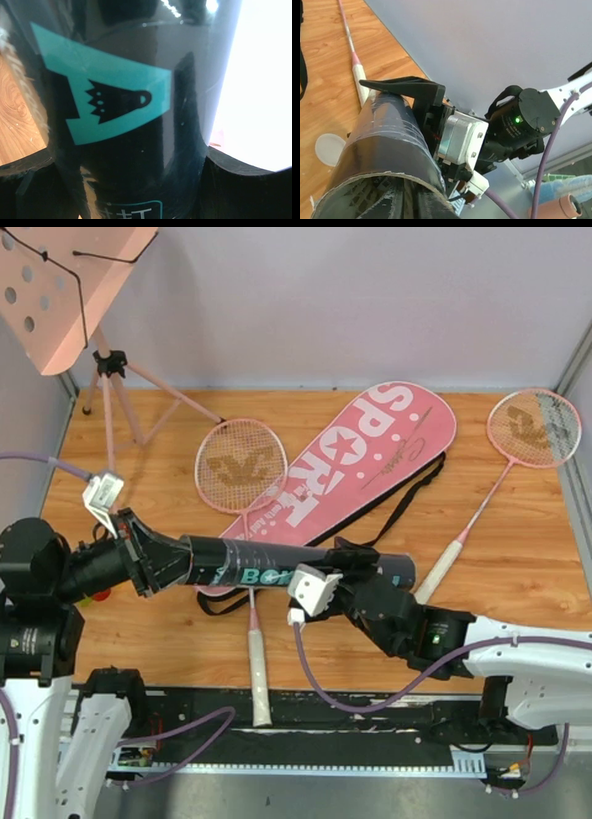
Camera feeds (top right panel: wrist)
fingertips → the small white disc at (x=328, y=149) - 39.1 cm
